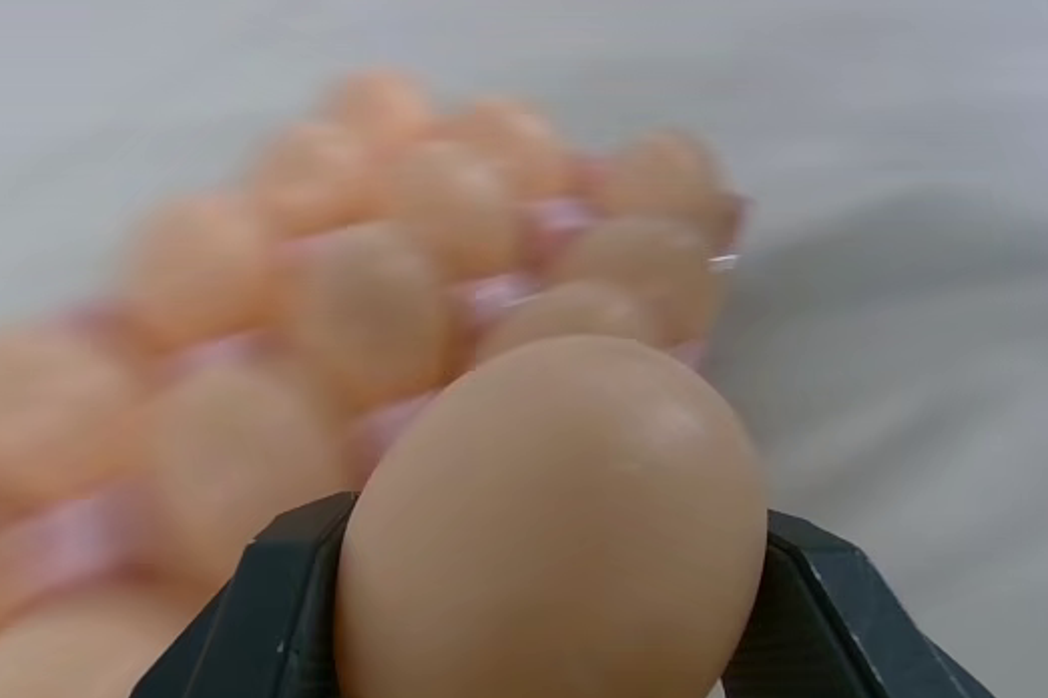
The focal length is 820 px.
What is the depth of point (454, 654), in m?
0.07
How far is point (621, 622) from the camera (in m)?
0.07
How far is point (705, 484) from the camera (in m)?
0.08
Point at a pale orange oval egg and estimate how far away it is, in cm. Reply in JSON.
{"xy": [553, 548], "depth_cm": 7.2}
